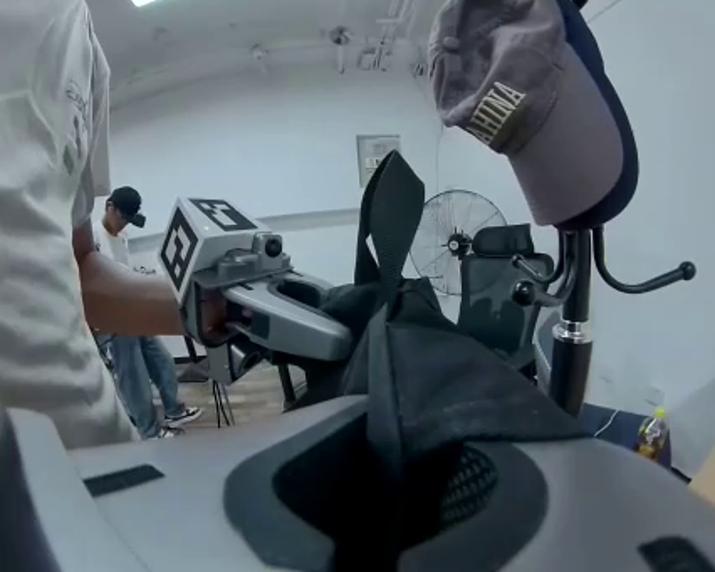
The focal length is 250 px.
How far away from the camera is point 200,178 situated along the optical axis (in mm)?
2363

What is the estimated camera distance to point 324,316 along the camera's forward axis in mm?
171

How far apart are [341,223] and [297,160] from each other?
80.3cm

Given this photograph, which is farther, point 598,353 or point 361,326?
point 598,353

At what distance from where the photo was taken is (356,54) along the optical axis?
2091mm

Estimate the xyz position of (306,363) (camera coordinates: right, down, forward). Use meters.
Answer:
(-0.036, 0.053, 0.173)

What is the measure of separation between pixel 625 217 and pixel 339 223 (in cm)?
234.8

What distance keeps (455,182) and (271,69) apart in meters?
2.356

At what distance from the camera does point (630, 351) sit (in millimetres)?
758

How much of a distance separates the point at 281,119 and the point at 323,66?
79.0 centimetres

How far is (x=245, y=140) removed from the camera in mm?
2354

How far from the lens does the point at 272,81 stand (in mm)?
2259

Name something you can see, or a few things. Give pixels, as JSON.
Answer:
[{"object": "bag", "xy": [430, 369]}]

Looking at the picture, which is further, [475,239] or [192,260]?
[475,239]

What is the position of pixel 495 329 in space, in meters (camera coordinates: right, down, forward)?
(0.691, 0.228, 1.152)

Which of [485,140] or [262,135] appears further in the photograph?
[262,135]

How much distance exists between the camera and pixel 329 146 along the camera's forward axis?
245.4 cm

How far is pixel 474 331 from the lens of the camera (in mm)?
1271
